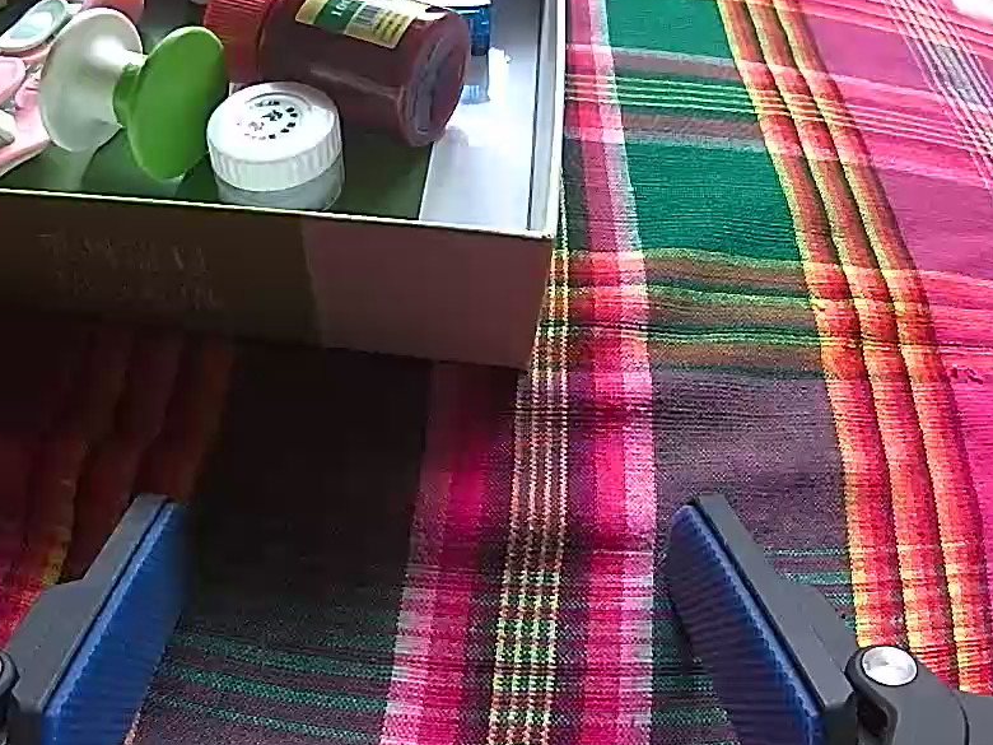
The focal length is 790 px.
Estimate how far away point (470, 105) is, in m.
0.18
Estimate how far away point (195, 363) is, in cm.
14.1
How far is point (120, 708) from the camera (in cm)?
8.2
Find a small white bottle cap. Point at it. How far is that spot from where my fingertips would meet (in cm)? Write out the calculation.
Where the fingertips would meet: pixel (429, 524), depth: about 12.9 cm
Small white bottle cap: pixel (275, 134), depth: about 14.9 cm
Ahead = object depth - fingertip depth = 14.9 - 12.9 = 2.0 cm
Right of the fingertips: about -3.0 cm
Down from the fingertips: about -7.1 cm
Distance = sqrt(ahead^2 + right^2 + down^2) = sqrt(2.0^2 + (-3.0)^2 + (-7.1)^2) = 8.0 cm
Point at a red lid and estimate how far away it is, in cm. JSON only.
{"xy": [239, 3], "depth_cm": 16.3}
